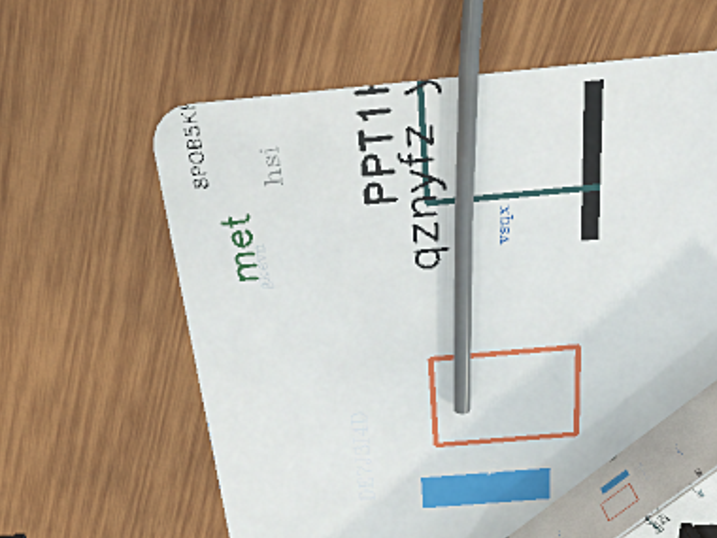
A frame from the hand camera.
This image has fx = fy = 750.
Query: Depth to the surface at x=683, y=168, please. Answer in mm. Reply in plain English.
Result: The camera sees the surface at x=683, y=168 at a depth of 244 millimetres.
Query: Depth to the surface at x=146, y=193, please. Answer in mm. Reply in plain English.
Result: The camera sees the surface at x=146, y=193 at a depth of 245 millimetres.
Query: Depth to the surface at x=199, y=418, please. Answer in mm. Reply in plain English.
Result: The camera sees the surface at x=199, y=418 at a depth of 276 millimetres.
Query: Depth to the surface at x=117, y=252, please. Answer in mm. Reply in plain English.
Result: The camera sees the surface at x=117, y=252 at a depth of 252 millimetres.
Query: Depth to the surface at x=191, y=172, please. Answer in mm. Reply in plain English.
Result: The camera sees the surface at x=191, y=172 at a depth of 242 millimetres.
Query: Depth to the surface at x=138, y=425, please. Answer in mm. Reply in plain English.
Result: The camera sees the surface at x=138, y=425 at a depth of 277 millimetres.
